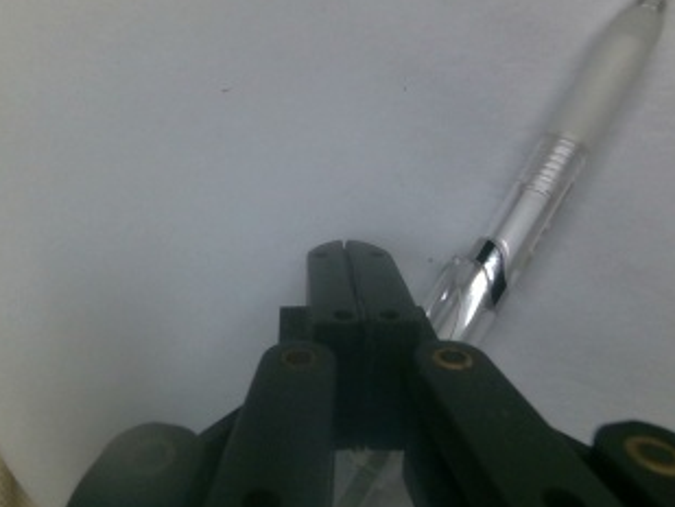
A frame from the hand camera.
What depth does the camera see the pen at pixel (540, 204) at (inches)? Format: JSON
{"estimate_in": 4.7}
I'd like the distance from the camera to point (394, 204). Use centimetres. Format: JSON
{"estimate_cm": 12.0}
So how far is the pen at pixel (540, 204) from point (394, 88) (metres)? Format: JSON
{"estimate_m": 0.047}
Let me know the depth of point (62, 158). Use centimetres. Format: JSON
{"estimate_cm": 12.6}
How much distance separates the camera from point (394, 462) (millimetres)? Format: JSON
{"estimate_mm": 91}
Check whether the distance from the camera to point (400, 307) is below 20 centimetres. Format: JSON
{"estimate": true}
